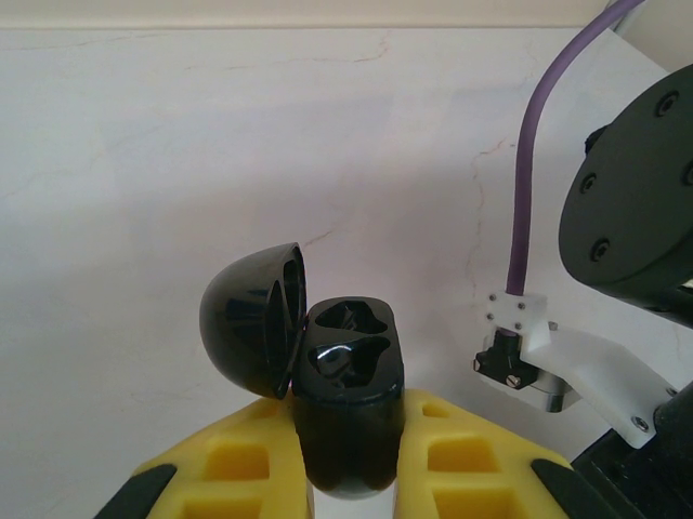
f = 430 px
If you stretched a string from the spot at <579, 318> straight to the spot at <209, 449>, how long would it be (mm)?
305
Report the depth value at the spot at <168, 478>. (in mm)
60
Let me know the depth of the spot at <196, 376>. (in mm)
224
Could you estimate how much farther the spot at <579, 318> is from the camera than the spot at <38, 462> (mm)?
118
